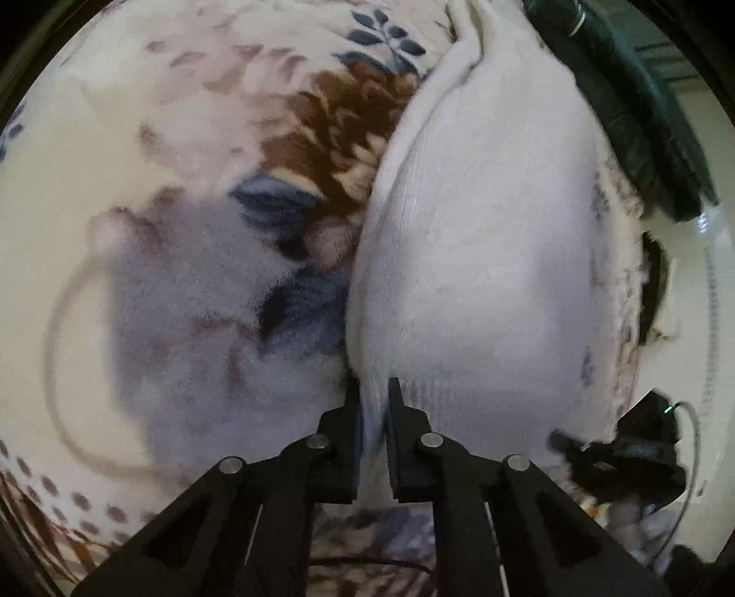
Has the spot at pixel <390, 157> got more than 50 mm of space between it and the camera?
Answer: Yes.
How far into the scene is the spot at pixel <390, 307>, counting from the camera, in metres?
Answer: 0.130
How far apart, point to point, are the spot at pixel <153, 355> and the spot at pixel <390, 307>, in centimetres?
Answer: 10.7
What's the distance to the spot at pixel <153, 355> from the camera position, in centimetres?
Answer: 8.8
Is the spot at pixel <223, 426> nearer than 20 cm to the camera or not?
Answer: Yes.
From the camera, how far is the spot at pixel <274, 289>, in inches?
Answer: 4.5
